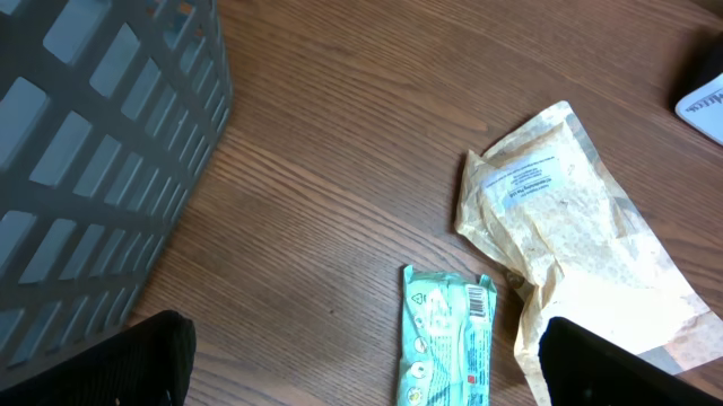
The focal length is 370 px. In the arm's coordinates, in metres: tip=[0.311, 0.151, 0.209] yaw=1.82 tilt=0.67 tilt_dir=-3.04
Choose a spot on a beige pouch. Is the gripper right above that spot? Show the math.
Beige pouch: at (548, 215)
Where the gripper would land: (329, 296)
Error right in the image ≈ 0.169 m
Error up in the image ≈ 0.064 m
Image right, in the arm's axes = (cos(yaw), sin(yaw)) = (cos(1.82), sin(1.82)) = (-0.247, 0.969)
Image up, in the arm's axes = (-sin(yaw), cos(yaw)) = (-0.969, -0.247)
Move = error right · image right + error up · image up = 0.169 · (-0.247, 0.969) + 0.064 · (-0.969, -0.247) = (-0.104, 0.148) m
Goal = tip + move = (0.311, 0.151) + (-0.104, 0.148) = (0.207, 0.299) m
Length of the move = √((-0.104)² + 0.148²) = 0.181 m
Lined up (within 0.02 m)? 0.181 ≥ 0.02, so no
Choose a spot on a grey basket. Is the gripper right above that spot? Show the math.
Grey basket: at (116, 89)
Where the gripper would land: (329, 296)
Error right in the image ≈ -0.092 m
Error up in the image ≈ 0.085 m
Image right, in the arm's axes = (cos(yaw), sin(yaw)) = (cos(1.82), sin(1.82)) = (-0.247, 0.969)
Image up, in the arm's axes = (-sin(yaw), cos(yaw)) = (-0.969, -0.247)
Move = error right · image right + error up · image up = -0.092 · (-0.247, 0.969) + 0.085 · (-0.969, -0.247) = (-0.060, -0.110) m
Goal = tip + move = (0.311, 0.151) + (-0.060, -0.110) = (0.251, 0.041) m
Length of the move = √((-0.060)² + (-0.110)²) = 0.125 m
Lined up (within 0.02 m)? 0.125 ≥ 0.02, so no
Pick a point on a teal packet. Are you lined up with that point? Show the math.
Teal packet: at (447, 311)
Where the gripper would land: (329, 296)
Error right in the image ≈ 0.093 m
Error up in the image ≈ -0.010 m
Image right, in the arm's axes = (cos(yaw), sin(yaw)) = (cos(1.82), sin(1.82)) = (-0.247, 0.969)
Image up, in the arm's axes = (-sin(yaw), cos(yaw)) = (-0.969, -0.247)
Move = error right · image right + error up · image up = 0.093 · (-0.247, 0.969) + (-0.010) · (-0.969, -0.247) = (-0.013, 0.093) m
Goal = tip + move = (0.311, 0.151) + (-0.013, 0.093) = (0.298, 0.244) m
Length of the move = √((-0.013)² + 0.093²) = 0.094 m
Lined up (within 0.02 m)? 0.094 ≥ 0.02, so no
